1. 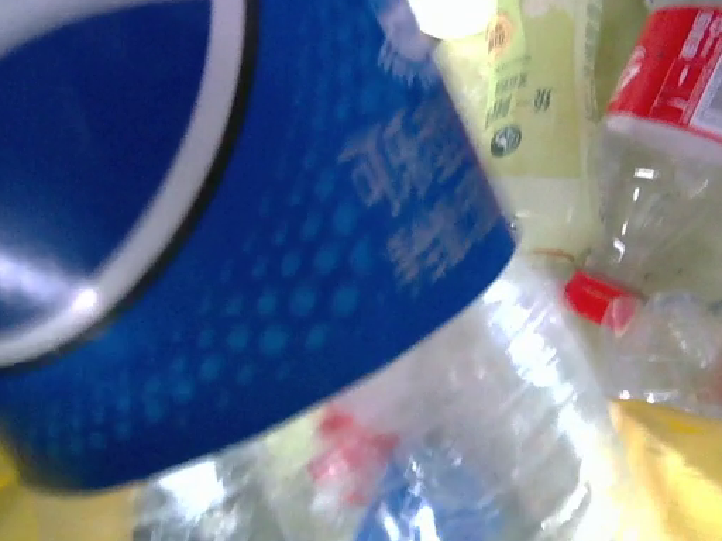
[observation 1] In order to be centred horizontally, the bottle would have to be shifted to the left.
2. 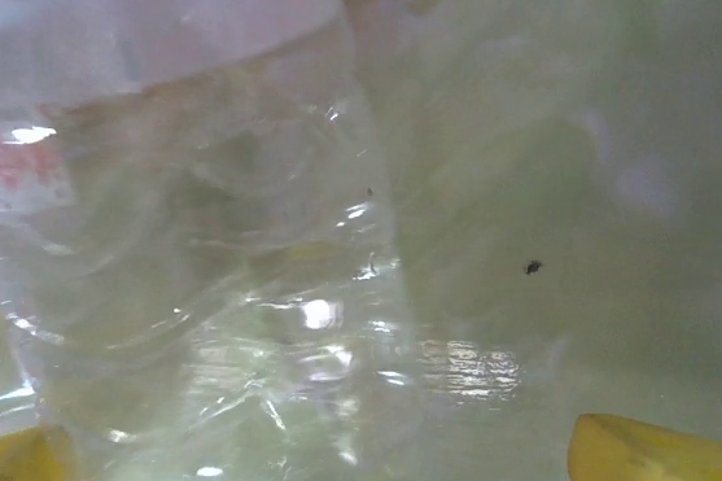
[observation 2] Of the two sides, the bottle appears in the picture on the left.
